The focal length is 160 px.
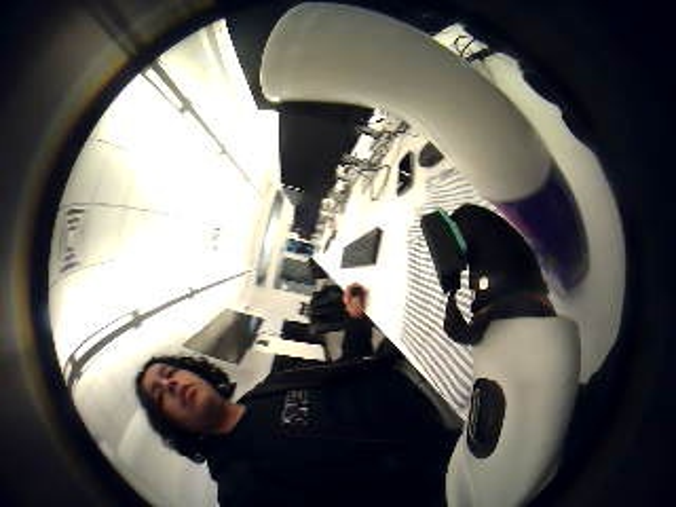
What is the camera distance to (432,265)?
252 mm

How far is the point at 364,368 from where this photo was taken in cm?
39.5

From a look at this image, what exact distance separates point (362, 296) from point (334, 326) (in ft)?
0.66

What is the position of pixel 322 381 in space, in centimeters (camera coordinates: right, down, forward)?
(-3.9, 23.2, 36.8)

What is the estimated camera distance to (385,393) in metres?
0.31

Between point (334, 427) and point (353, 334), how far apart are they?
39.1 centimetres

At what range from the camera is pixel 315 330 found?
0.66 metres

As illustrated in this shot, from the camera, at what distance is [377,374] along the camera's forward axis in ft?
1.25

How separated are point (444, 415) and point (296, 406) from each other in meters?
0.31

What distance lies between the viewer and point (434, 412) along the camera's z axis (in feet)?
0.79

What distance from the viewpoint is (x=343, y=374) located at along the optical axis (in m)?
0.38

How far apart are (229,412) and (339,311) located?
1.787 ft

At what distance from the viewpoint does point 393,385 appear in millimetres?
333

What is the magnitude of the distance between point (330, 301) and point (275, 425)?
539mm

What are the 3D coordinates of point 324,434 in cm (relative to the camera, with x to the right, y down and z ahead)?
(-2.3, 24.9, 21.4)

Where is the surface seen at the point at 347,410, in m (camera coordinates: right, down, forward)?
(0.020, 0.241, 0.270)

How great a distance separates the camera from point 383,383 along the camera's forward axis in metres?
0.34
